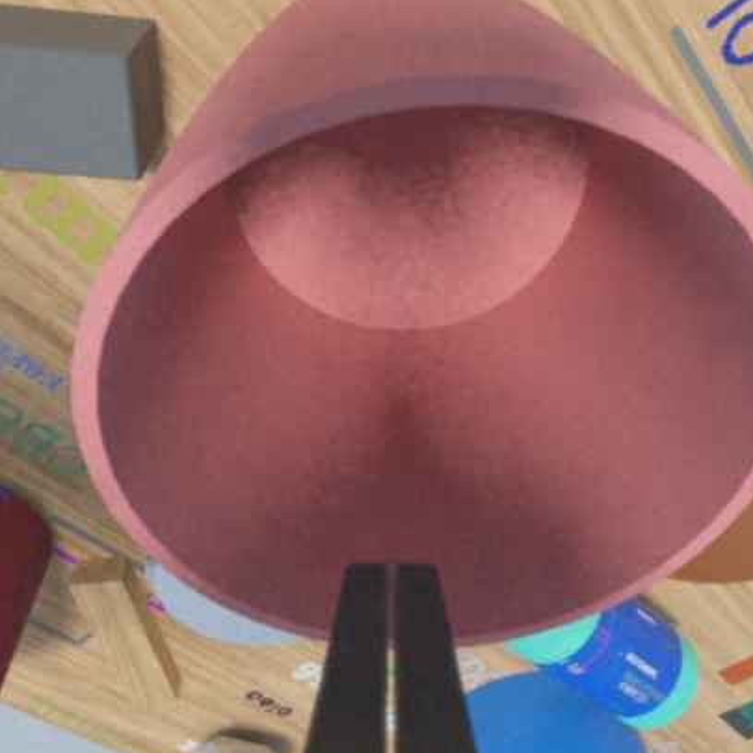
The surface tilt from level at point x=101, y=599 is 0°.
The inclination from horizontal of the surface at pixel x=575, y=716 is 84°.
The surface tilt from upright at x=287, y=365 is 5°.
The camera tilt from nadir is 37°.
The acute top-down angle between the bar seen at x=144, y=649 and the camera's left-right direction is 85°.
